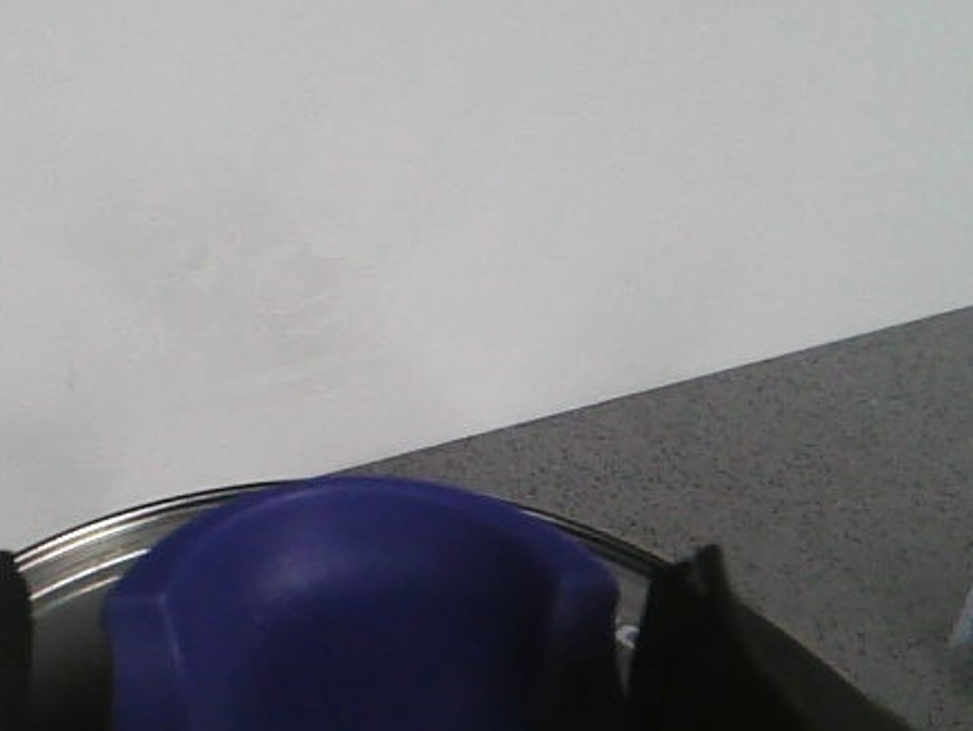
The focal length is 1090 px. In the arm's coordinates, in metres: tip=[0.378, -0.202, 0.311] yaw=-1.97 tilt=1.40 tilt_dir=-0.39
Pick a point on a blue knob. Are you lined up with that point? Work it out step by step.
Blue knob: pixel (354, 692)
Spot straight below the gripper: (334, 683)
Error right in the picture ≈ 0.002 m
Error up in the picture ≈ 0.000 m
Picture right, in the arm's axes = (cos(yaw), sin(yaw)) = (cos(-1.97), sin(-1.97)) = (-0.389, -0.921)
Picture up, in the arm's axes = (-sin(yaw), cos(yaw)) = (0.921, -0.389)
Move = error right · picture right + error up · picture up = 0.002 · (-0.389, -0.921) + 0.000 · (0.921, -0.389) = (-0.001, -0.002) m
Target = tip + move = (0.378, -0.202) + (-0.001, -0.002) = (0.377, -0.204) m
Length of the move = √((-0.001)² + (-0.002)²) = 0.002 m
Lined up (within 0.02 m)? 0.002 < 0.02, so yes
